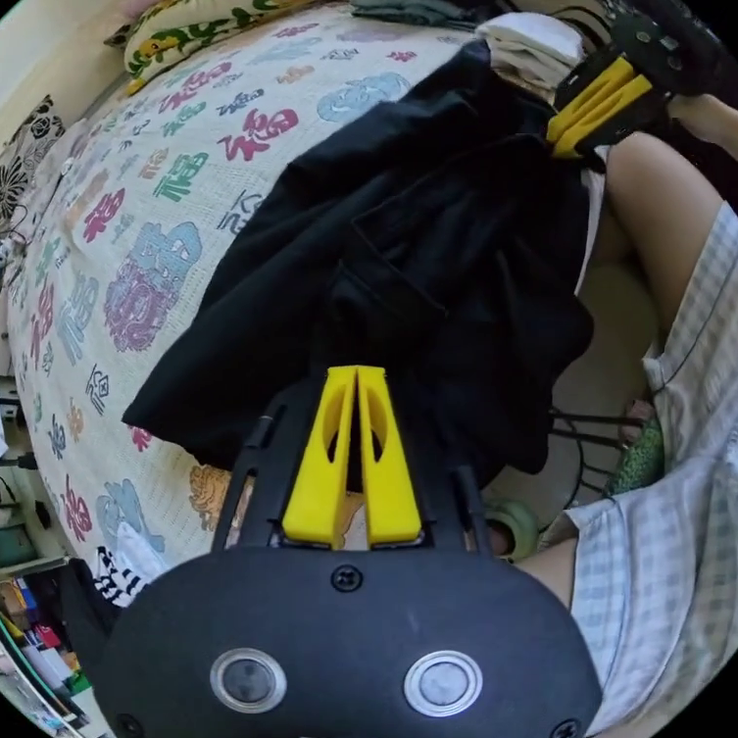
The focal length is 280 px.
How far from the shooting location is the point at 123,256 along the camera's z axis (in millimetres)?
314

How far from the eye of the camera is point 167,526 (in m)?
0.257

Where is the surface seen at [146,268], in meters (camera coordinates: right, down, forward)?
(-0.321, -0.146, 0.300)

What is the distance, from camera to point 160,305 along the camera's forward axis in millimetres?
288

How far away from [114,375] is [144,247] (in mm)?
200

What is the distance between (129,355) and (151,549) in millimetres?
268

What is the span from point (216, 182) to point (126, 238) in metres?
0.199

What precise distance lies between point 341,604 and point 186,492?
31.6 cm

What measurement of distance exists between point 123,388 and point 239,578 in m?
0.392

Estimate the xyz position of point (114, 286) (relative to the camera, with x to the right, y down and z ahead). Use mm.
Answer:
(-406, -130, 308)

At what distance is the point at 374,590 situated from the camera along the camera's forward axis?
0.145 ft

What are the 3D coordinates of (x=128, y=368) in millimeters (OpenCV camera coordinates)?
(-326, 1, 286)

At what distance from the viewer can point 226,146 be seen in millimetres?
307

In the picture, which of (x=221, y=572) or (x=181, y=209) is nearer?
(x=221, y=572)

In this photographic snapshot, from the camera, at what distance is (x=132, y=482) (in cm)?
26.8

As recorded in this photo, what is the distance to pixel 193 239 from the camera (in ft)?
0.958

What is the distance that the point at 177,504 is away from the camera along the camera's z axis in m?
0.258

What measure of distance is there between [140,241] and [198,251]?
0.153 meters

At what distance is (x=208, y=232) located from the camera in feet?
0.951
